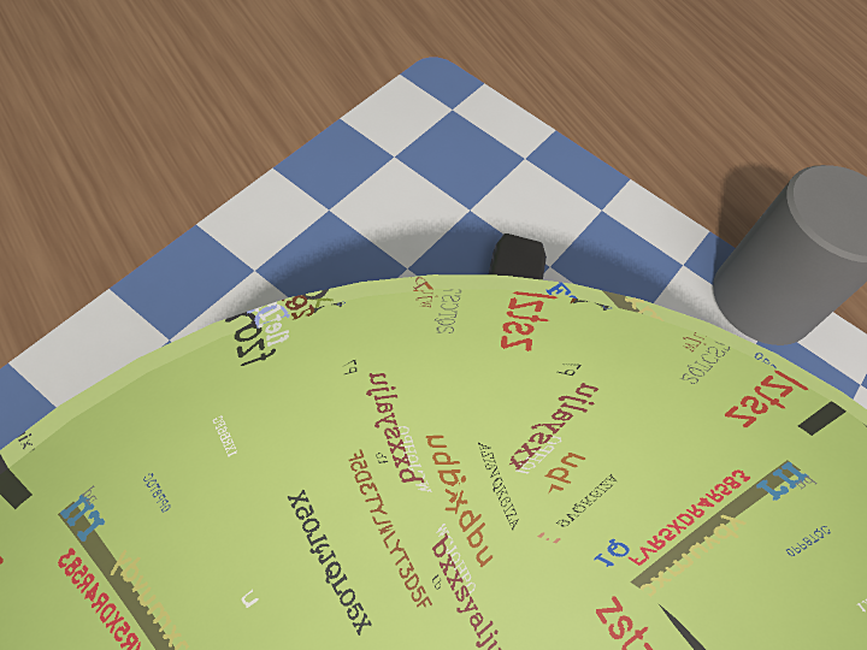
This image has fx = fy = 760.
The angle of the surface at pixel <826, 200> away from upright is 90 deg.
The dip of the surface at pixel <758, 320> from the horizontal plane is 90 deg.
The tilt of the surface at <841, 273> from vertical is 0 deg.
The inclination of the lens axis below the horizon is 58 deg.
